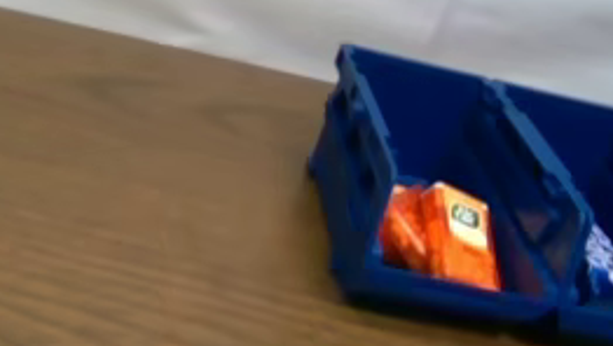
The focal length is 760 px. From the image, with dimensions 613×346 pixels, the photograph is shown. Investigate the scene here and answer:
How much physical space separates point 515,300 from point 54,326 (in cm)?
22.2

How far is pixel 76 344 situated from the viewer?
0.317 m

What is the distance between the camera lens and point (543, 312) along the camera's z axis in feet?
1.316

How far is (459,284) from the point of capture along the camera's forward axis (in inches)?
15.42

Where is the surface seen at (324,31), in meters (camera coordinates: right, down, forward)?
(0.011, -0.111, 0.609)

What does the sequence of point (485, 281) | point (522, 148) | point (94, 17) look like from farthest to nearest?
point (94, 17), point (522, 148), point (485, 281)

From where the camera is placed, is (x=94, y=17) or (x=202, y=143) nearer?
(x=202, y=143)

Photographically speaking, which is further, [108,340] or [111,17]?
[111,17]

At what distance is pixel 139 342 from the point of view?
0.332 m

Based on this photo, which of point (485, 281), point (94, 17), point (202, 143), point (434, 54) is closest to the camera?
point (485, 281)

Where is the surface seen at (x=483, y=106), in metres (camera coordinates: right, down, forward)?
(0.103, -0.040, 0.491)

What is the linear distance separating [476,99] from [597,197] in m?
0.106

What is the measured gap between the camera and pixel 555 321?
0.409m

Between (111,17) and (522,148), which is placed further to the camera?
(111,17)

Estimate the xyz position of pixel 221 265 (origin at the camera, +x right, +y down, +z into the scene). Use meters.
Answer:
(-0.045, 0.048, 0.396)

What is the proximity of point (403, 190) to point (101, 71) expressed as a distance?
23.8cm

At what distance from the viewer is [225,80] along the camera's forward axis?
58.5 centimetres

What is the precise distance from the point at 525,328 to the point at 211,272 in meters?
0.165

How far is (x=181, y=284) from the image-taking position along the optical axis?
37.4 cm

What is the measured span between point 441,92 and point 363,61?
0.054 m

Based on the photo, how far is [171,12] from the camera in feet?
1.925

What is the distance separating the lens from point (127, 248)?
15.02 inches

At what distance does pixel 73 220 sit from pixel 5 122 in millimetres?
100
